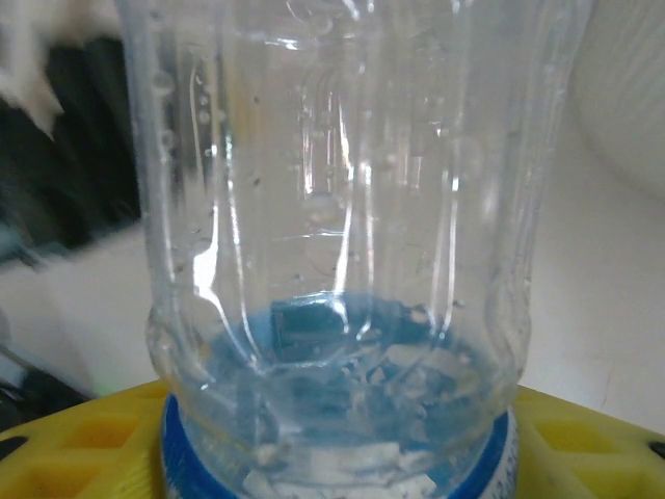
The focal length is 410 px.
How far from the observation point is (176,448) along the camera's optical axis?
0.076m

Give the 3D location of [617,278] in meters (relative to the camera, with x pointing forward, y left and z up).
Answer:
(0.323, -0.230, -0.023)

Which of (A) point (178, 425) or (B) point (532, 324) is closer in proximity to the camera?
(A) point (178, 425)

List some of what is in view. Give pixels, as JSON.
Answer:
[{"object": "clear bottle", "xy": [334, 239]}]

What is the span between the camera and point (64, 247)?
0.139 metres

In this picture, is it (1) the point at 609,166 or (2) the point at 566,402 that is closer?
(2) the point at 566,402

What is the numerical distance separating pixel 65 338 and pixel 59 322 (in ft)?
0.065

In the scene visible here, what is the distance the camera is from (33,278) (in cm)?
46.4

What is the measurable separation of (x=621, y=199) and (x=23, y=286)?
24.20 inches

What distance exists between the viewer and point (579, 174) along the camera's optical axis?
0.341 metres

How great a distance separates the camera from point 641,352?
31.1cm

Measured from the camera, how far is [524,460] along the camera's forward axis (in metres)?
0.065

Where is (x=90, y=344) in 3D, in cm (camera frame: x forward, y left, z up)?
(43.2, 25.6, -10.2)

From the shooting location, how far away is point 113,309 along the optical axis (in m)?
0.433

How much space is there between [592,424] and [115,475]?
7.6cm

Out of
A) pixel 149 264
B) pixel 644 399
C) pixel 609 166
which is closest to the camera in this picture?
pixel 644 399

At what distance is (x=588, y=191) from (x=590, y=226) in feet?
0.095

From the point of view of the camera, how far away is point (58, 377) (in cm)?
43.6
